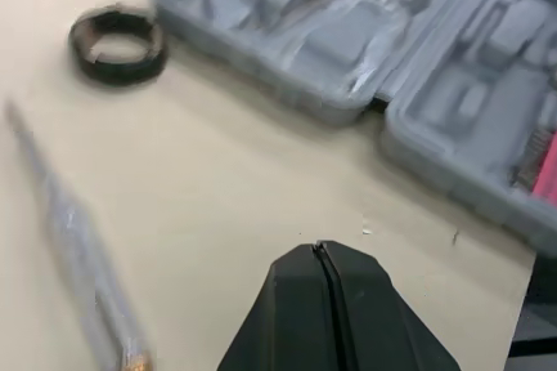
1. How much jaw opening does the small black tape roll @ (118,72) require?
4.1 centimeters
